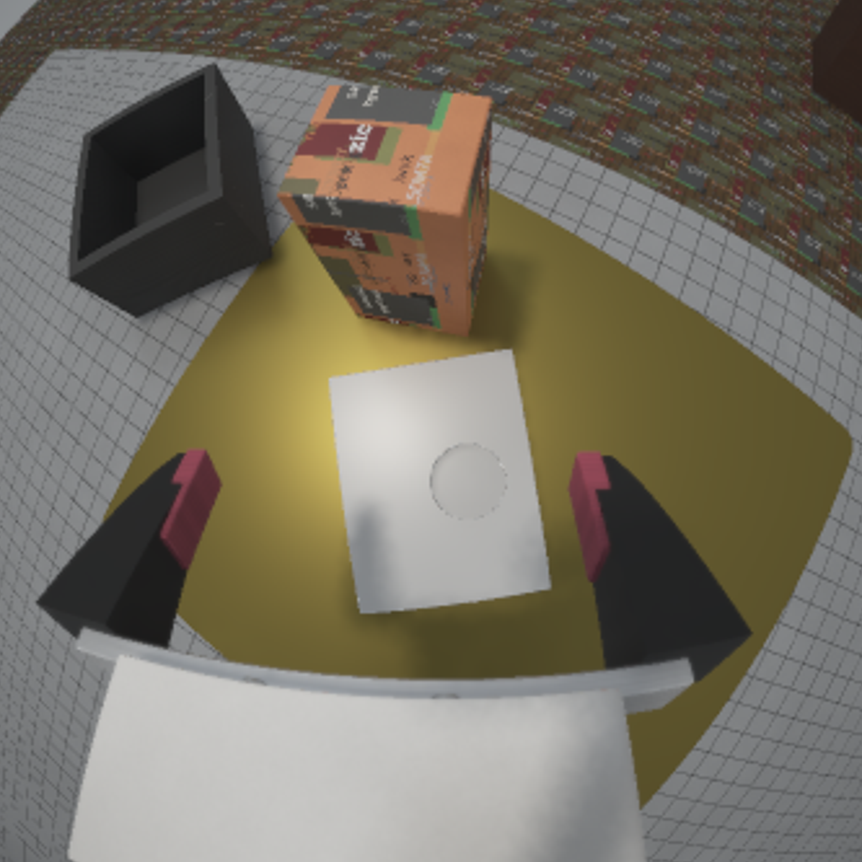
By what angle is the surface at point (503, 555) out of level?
0 deg
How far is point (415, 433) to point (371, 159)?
14.5 cm
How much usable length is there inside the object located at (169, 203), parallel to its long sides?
11.2 cm
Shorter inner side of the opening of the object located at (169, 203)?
9.6 cm
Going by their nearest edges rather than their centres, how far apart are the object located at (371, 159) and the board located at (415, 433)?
1.3 cm
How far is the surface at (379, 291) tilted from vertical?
0 deg
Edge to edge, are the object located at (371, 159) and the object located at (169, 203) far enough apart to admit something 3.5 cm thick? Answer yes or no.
yes
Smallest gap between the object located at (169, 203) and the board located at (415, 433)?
9.7 cm
